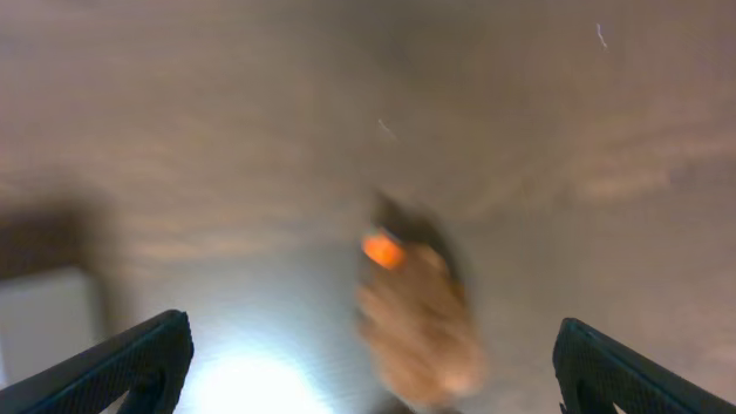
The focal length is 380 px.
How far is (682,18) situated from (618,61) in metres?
0.076

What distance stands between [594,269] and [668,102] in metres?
0.171

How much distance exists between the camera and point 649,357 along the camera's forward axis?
0.347 meters

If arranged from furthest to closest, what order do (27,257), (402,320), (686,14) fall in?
(686,14)
(27,257)
(402,320)

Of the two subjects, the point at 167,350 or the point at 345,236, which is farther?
the point at 345,236

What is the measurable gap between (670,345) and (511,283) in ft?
0.536

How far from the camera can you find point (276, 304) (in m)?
0.326

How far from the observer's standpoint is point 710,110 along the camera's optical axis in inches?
13.92

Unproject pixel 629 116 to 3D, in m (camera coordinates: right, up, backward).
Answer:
(0.242, 0.083, -0.348)

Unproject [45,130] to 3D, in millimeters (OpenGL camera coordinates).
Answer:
(-269, 64, -313)

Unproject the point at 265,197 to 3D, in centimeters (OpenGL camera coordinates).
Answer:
(-8.8, 0.8, -32.6)

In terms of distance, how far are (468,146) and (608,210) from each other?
5.65 inches

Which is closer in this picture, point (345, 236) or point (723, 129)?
point (345, 236)

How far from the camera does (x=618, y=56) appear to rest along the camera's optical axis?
13.73 inches

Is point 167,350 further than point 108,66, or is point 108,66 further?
point 108,66

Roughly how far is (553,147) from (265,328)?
302mm

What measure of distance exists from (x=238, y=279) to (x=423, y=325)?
0.163m

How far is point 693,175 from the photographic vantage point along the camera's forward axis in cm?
35.2

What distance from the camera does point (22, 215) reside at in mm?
312

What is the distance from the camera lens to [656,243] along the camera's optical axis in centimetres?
34.9

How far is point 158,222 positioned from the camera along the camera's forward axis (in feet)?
1.049

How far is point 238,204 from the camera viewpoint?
1.064 feet

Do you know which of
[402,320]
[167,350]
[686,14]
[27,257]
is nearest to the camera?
[167,350]
